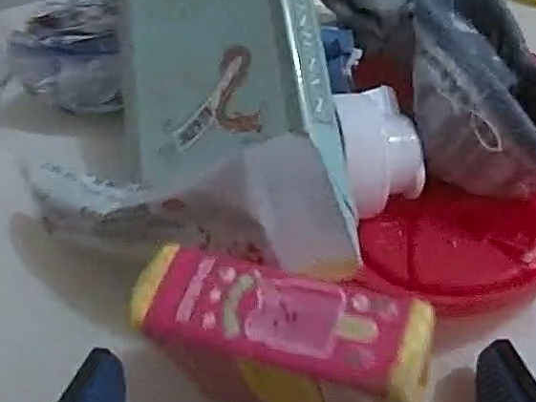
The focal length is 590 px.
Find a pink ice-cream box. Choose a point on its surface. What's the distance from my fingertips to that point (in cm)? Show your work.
Where the fingertips would meet: at (307, 370), depth: about 12.9 cm
Pink ice-cream box: at (332, 356), depth: about 9.0 cm
Ahead = object depth - fingertip depth = 9.0 - 12.9 = -3.9 cm
Right of the fingertips: about 0.4 cm
Down from the fingertips: about -1.3 cm
Straight-line distance = sqrt(ahead^2 + right^2 + down^2) = sqrt((-3.9)^2 + 0.4^2 + (-1.3)^2) = 4.1 cm
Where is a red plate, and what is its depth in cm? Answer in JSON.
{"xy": [465, 252], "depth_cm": 13.3}
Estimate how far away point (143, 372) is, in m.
0.139
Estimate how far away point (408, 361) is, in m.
0.089
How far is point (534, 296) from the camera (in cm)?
13.5
